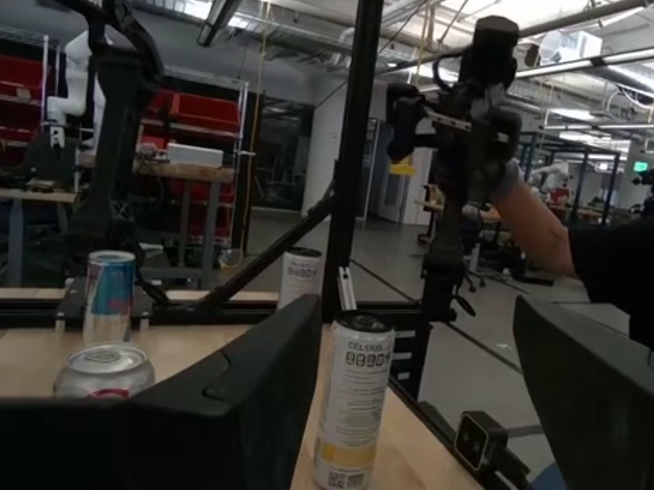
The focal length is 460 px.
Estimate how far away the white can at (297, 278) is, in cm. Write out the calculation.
Real size ≈ 5.4 cm
Opposite edges: (282, 277), (320, 281)
Apparent size = √((320 − 282)² + (281 − 277)²) = 38 px
Depth = focal length × real size / apparent size = 460 × 5.4 / 38 = 65.4 cm
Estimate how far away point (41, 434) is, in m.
0.035
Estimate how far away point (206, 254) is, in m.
3.037
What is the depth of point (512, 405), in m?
2.524
